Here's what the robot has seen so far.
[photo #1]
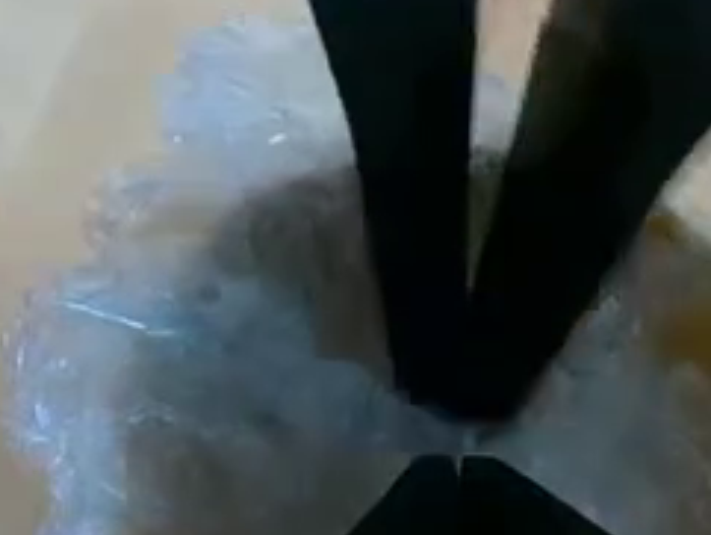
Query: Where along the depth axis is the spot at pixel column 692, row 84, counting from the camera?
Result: 95 mm
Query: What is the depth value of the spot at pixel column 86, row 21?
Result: 280 mm
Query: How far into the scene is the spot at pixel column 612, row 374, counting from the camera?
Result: 132 mm
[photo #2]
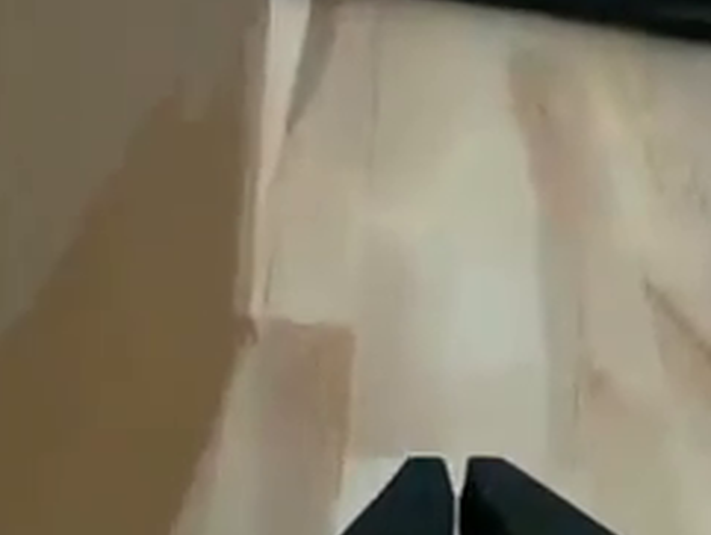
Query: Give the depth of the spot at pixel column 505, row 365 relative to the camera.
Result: 405 mm
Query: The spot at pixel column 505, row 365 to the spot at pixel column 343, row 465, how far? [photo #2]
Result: 93 mm
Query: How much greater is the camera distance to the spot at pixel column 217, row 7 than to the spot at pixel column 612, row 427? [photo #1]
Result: 159 mm
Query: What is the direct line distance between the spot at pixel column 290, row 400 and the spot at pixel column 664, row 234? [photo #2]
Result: 235 mm
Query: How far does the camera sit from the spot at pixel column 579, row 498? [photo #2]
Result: 354 mm
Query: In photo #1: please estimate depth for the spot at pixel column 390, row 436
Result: 123 mm
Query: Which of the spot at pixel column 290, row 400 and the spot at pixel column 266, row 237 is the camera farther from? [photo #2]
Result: the spot at pixel column 266, row 237
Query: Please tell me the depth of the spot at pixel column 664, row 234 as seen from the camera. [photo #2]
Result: 498 mm
